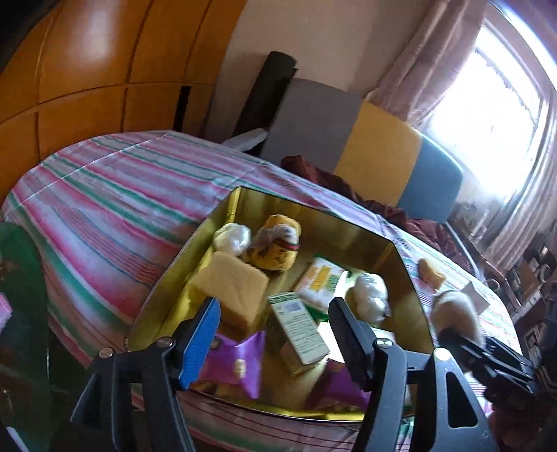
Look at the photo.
Tell me which of the point at 236,397 and the point at 233,179 sits nearer to the lens.
The closer one is the point at 236,397.
camera to the point at 106,133 distance pls
Measure in centimetres.
It's about 52.5 centimeters away.
Tell me how far it is between the point at 106,133 and the point at 246,329. Measure in centimetres.
It's about 83.5 centimeters.
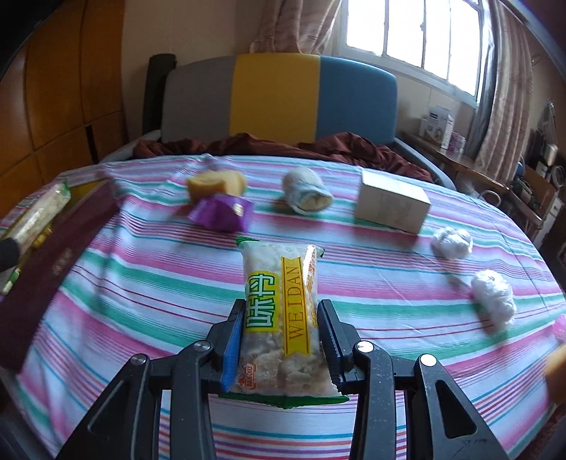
Tell me which of the point at 342,397 and the point at 236,190 sits nearer to the lens.
The closer one is the point at 342,397.
camera to the point at 211,376 distance pls
Measure in centimetres.
It's about 6.4 centimeters away.
Tell me how far it is between the point at 342,397 and the point at 315,95. Measure in centimetres.
It's about 97.8 centimeters.
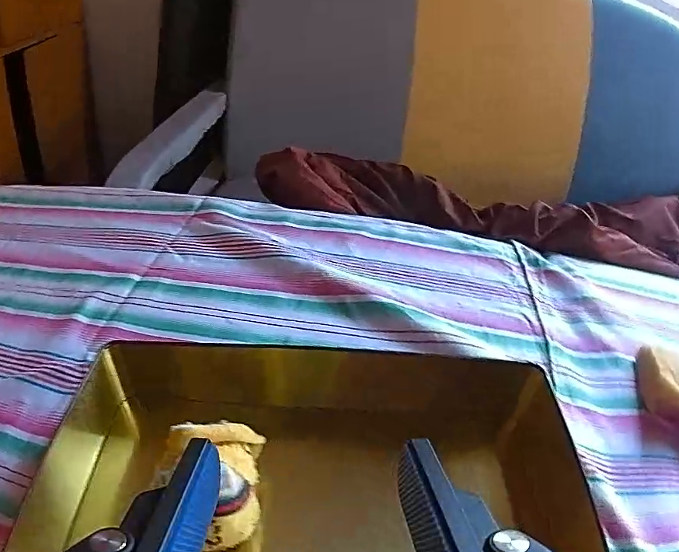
Tell me which of the point at 104,135 and the point at 673,263 sits nearer to the lens.
The closer one is the point at 673,263.
camera to the point at 136,487 distance pls
Measure in centimetres.
It's about 23.6 centimeters away.
Tell me how far it is between the point at 673,263 and the point at 569,454. Measure in centimetres.
It's about 44.5 centimeters.
